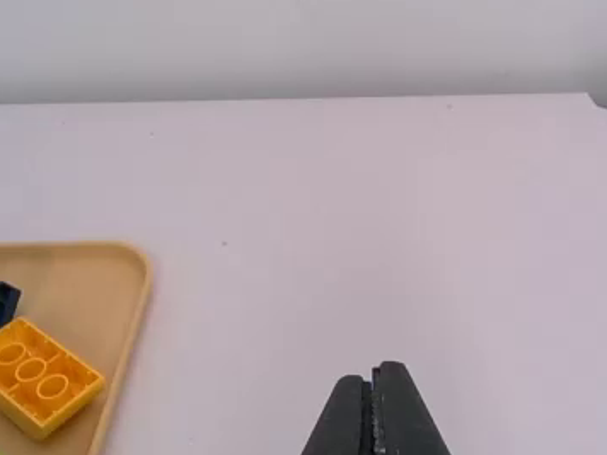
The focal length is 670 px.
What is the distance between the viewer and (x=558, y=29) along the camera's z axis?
54.2 cm

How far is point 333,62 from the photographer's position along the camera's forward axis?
569 mm

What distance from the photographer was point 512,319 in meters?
0.35

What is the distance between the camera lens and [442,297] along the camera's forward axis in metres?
0.37

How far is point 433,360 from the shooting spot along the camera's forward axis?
0.34m

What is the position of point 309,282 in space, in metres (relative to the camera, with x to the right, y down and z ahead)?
(0.004, 0.030, 0.383)

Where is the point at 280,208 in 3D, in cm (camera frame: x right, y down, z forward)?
(-1.4, -1.3, 43.7)

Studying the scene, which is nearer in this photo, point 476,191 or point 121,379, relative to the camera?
point 121,379

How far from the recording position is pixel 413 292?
372 millimetres

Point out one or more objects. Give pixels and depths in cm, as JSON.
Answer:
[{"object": "orange brick", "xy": [34, 377], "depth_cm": 31.2}]

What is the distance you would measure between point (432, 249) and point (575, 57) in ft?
0.92

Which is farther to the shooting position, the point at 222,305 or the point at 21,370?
the point at 222,305

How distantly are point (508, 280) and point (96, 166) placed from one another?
0.969 ft

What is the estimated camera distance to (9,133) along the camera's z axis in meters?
0.53

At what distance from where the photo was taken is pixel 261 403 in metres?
0.32

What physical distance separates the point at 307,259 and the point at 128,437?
138 mm

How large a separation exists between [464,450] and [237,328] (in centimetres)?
13.1

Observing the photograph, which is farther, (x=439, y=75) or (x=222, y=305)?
(x=439, y=75)
